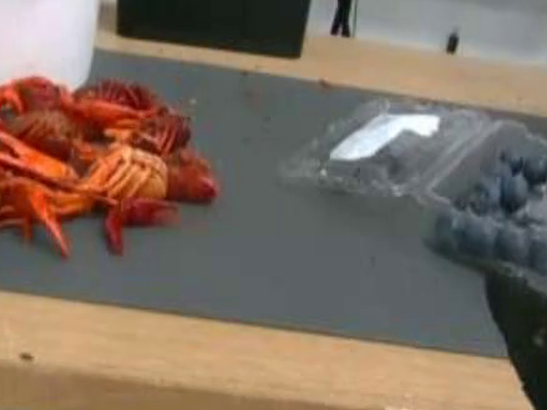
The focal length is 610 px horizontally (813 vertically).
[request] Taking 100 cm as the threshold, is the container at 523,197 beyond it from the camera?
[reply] No
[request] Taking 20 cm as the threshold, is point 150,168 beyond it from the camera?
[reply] Yes
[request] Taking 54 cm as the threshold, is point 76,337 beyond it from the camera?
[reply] No
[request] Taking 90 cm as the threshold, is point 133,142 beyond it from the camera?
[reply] No
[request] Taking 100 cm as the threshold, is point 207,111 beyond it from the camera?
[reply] No
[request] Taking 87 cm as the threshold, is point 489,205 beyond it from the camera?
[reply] No
